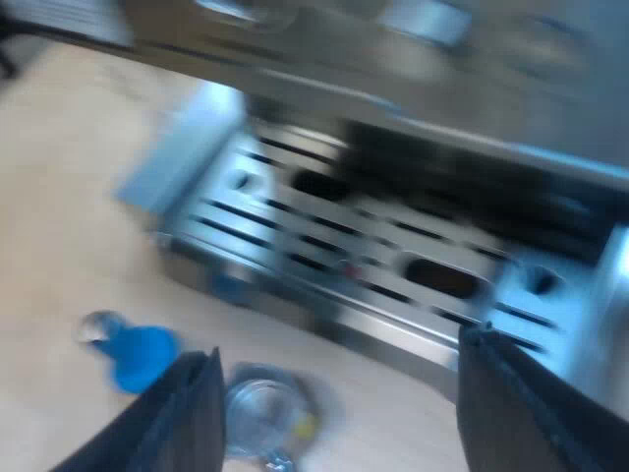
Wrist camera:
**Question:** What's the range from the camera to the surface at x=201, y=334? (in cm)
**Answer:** 44.9

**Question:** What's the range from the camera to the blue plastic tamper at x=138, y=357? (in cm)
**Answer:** 42.0

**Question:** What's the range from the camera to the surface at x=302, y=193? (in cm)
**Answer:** 42.6

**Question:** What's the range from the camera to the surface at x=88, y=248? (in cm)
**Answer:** 52.1

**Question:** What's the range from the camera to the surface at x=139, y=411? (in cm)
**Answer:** 9.0

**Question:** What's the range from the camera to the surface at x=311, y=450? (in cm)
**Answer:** 38.5

